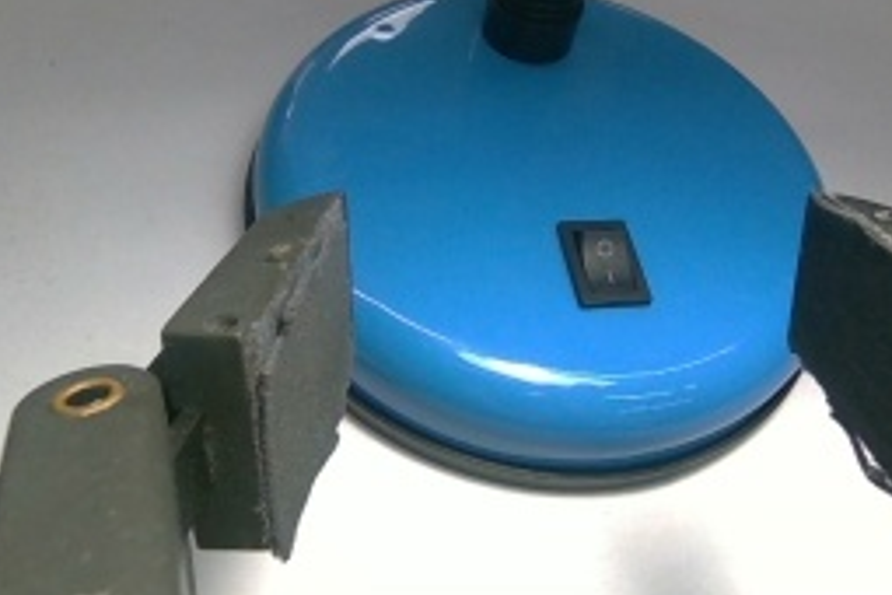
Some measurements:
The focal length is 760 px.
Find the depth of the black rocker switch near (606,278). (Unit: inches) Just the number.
6.0

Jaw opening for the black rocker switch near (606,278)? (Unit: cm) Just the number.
1.4

